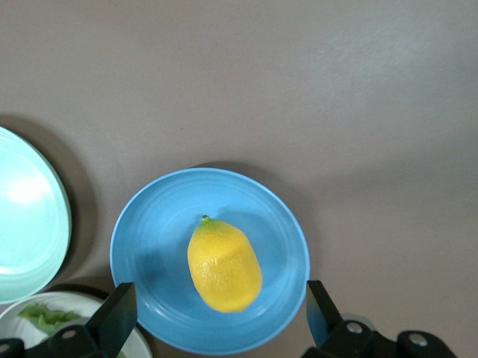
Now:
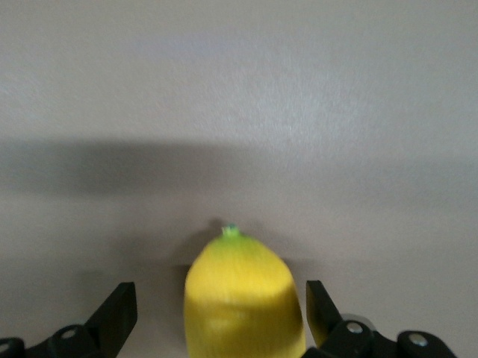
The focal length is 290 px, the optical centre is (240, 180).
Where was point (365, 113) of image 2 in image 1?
out of view
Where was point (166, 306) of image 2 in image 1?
out of view
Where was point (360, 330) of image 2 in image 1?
on the gripper
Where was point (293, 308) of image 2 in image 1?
moved
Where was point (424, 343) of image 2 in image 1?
on the gripper
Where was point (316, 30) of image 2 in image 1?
out of view
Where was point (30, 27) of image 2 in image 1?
[457, 67]
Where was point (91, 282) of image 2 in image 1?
out of view
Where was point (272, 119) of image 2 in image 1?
out of view
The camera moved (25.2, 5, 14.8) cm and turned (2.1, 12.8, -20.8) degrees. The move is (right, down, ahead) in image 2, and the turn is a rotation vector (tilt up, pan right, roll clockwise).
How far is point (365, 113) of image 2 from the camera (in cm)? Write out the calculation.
In image 1: out of view, so can't triangulate
Depth by eye ≈ 16.0 cm
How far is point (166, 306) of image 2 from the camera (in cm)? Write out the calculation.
In image 1: out of view, so can't triangulate
Depth by eye ≈ 16.7 cm
